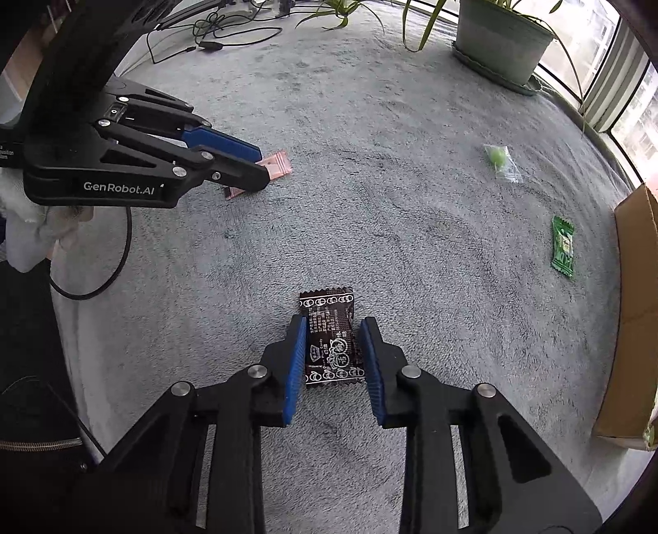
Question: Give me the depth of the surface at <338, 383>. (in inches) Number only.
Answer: 4.3

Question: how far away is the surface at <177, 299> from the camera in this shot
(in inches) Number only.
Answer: 5.3

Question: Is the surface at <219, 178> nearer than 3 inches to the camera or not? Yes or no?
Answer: No

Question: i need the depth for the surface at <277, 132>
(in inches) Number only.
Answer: 7.1

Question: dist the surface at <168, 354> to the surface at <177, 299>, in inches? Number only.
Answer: 1.4

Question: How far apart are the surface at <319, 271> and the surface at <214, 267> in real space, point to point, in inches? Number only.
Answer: 2.5

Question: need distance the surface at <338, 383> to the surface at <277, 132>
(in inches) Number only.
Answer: 7.1

